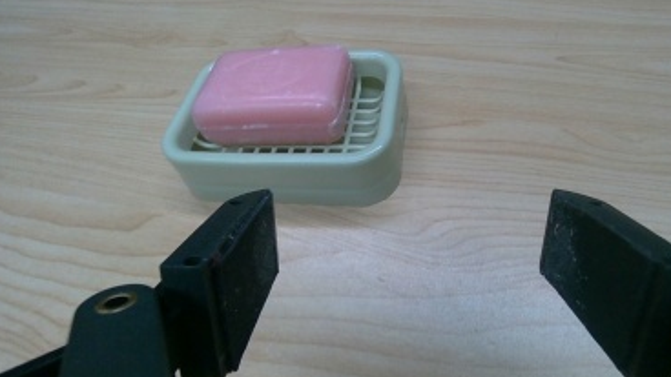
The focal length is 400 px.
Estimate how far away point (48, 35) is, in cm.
34.9
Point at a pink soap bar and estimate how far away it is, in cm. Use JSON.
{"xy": [274, 97], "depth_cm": 19.3}
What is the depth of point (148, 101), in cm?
27.8
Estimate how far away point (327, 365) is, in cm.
16.3
